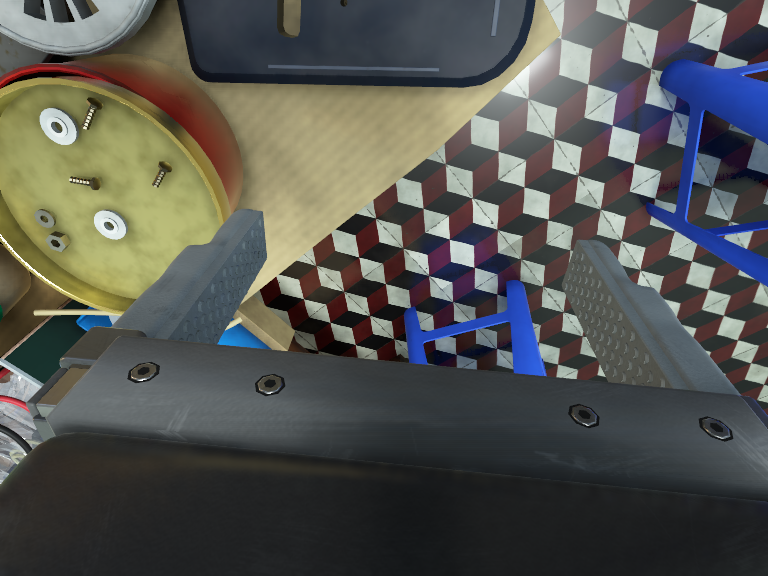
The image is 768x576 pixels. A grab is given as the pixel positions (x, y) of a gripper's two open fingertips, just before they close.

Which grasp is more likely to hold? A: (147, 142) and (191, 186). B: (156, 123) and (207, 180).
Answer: A

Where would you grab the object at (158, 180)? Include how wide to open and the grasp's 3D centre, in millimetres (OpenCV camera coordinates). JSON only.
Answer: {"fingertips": [[139, 152], [185, 190]], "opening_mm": 29, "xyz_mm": [-120, -63, 241]}

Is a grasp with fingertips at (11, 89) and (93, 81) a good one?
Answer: No

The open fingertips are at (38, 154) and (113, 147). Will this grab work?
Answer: No

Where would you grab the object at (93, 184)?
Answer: [[80, 155], [97, 204]]

